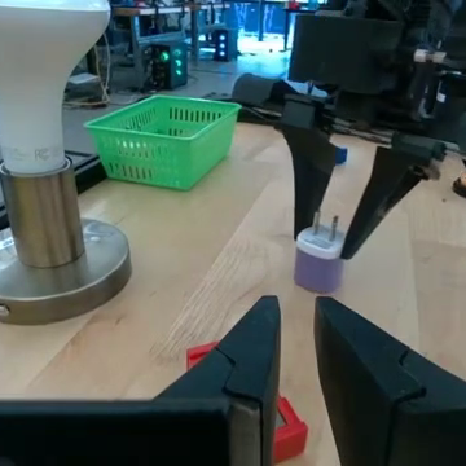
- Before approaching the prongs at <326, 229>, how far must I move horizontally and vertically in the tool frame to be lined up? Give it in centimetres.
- Right 3.7 centimetres, down 3.5 centimetres.
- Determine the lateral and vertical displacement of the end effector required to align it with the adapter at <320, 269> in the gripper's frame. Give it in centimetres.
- Right 3.1 centimetres, down 5.6 centimetres.
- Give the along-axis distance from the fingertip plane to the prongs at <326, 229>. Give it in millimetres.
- 168 millimetres.
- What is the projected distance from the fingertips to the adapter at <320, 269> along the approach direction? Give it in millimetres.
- 151 millimetres.
